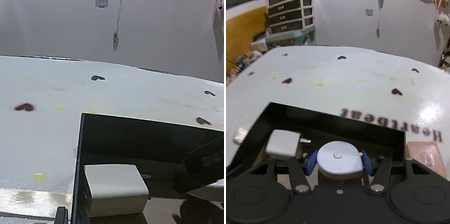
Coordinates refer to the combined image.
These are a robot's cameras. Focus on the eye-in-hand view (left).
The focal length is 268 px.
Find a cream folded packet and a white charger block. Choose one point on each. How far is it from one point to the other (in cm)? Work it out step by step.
Cream folded packet: pixel (2, 200), depth ≈ 22.7 cm
White charger block: pixel (114, 189), depth ≈ 21.2 cm
Offset across the image ≈ 9.7 cm
Depth offset = 22.7 - 21.2 = 1.5 cm
Total distance = √(offset across the image² + depth offset²) = √(9.7² + 1.5²) = 9.8 cm
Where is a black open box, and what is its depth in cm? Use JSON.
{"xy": [149, 134], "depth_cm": 24.0}
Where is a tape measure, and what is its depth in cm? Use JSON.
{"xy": [222, 188], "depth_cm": 19.5}
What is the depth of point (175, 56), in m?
1.105
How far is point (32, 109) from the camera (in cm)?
38.3
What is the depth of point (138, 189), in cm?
21.5
